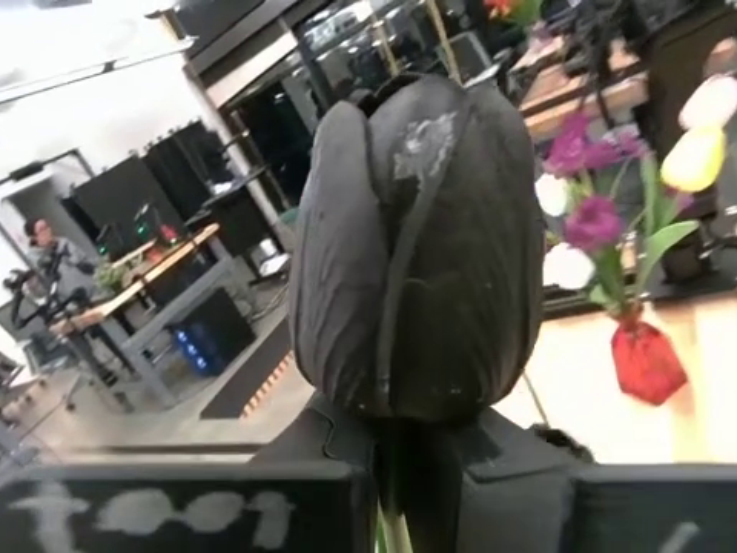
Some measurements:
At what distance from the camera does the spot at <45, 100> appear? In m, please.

Approximately 3.857 m

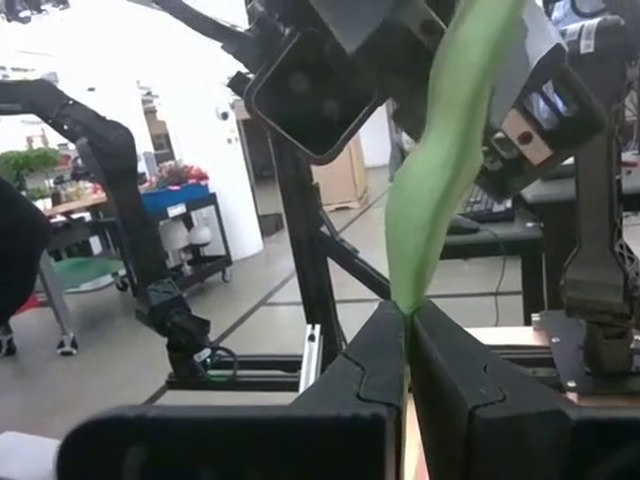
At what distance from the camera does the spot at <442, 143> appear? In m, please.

Approximately 0.095 m

